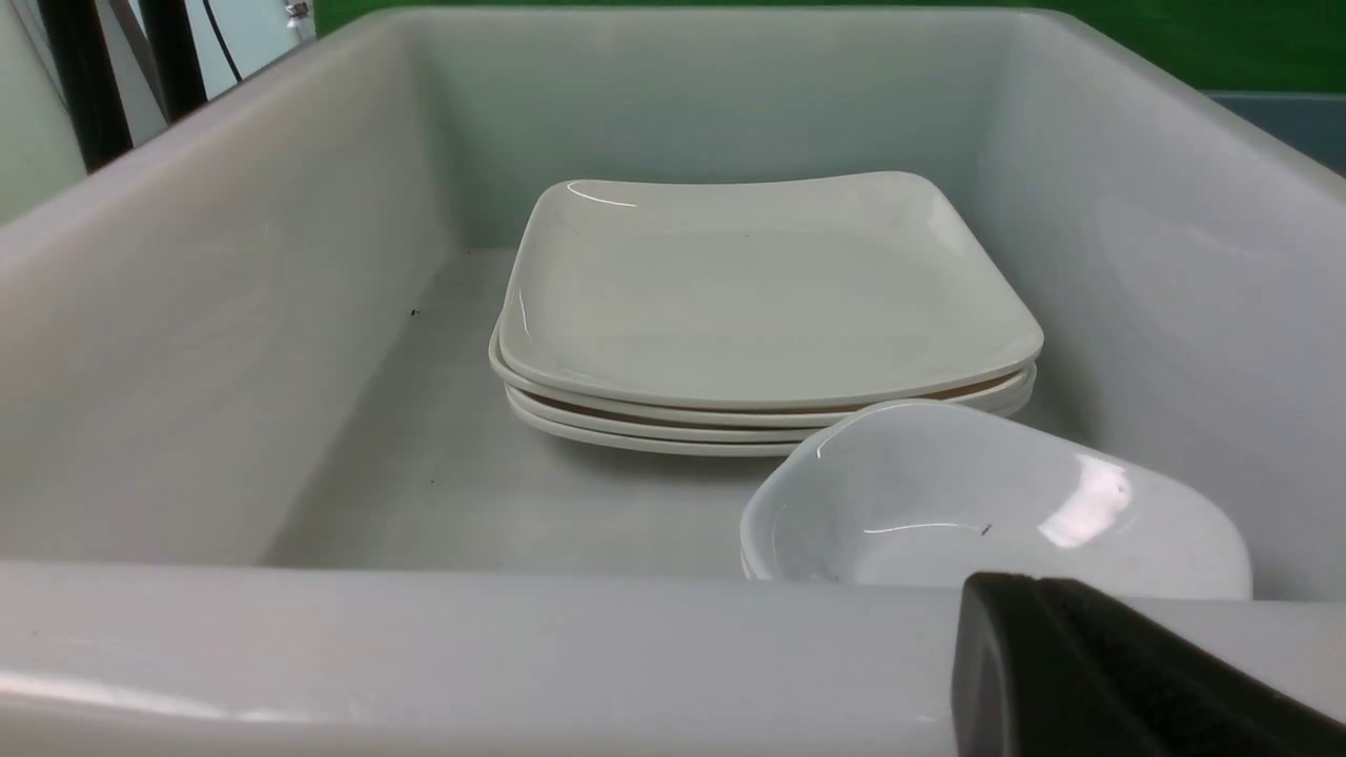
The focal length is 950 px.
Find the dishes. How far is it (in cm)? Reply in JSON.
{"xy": [979, 504], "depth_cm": 30.4}
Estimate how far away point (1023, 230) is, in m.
0.504
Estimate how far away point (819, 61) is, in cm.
55.2
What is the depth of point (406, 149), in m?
0.522
